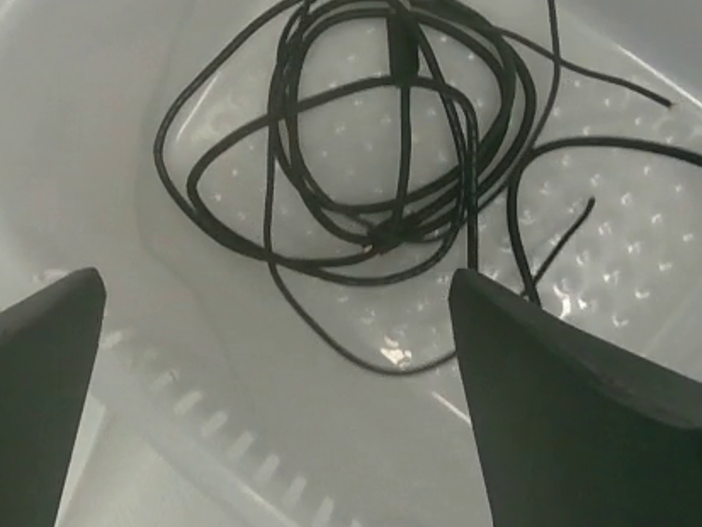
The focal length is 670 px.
The range from the camera to pixel column 220, row 419 is 23.1 centimetres.
From the look of it, pixel column 449, row 60 is 35.5 centimetres from the camera.
The camera sees pixel column 415, row 361 at a depth of 35.8 centimetres.
The camera sees pixel column 495, row 179 at a depth of 34.8 centimetres.
